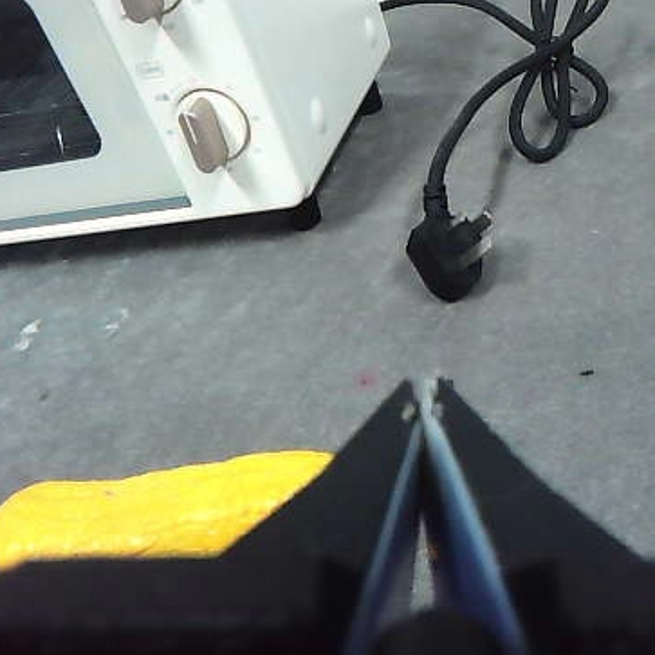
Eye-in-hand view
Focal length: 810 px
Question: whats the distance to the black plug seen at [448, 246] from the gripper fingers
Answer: 215 millimetres.

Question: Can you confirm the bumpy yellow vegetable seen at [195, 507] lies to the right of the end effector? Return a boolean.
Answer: False

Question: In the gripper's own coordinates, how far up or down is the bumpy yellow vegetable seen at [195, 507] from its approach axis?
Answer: 92 millimetres down.

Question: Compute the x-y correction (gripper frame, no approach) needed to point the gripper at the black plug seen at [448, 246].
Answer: 11 millimetres right / 55 millimetres down.

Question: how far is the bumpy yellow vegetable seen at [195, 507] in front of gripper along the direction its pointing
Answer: 86 millimetres.

